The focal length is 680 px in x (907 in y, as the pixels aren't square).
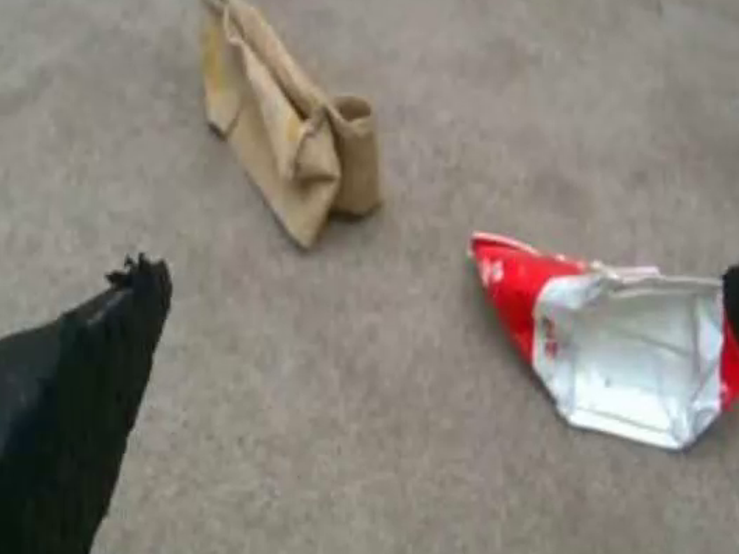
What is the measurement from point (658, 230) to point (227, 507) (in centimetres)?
32.4

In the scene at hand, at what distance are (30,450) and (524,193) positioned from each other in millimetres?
429

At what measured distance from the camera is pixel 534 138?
0.526 metres

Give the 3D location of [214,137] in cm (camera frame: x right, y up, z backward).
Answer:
(-11.0, 7.5, -49.3)

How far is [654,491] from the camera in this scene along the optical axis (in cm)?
33.9

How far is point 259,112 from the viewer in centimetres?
46.0

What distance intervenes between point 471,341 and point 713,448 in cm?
13.6

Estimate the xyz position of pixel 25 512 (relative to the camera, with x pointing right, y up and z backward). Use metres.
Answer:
(-0.042, -0.022, -0.085)

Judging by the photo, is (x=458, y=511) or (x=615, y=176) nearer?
(x=458, y=511)

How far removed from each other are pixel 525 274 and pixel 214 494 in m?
0.180

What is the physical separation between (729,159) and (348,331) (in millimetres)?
346

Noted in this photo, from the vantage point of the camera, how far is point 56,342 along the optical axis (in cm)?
9.6

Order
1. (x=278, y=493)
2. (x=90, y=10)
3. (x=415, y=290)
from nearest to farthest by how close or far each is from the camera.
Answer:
(x=278, y=493) < (x=415, y=290) < (x=90, y=10)

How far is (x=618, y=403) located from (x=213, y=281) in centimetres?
23.3

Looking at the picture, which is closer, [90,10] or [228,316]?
[228,316]

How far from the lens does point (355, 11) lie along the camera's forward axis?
63.4cm

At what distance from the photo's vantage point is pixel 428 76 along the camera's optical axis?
22.57 inches

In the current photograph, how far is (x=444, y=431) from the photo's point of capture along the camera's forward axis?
35.1cm

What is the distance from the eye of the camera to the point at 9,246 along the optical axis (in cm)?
40.7

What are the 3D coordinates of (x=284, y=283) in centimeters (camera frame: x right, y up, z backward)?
(-5.0, -0.3, -40.7)

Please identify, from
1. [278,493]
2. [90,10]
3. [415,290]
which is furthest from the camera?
[90,10]

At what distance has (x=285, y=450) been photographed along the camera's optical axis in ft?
1.104
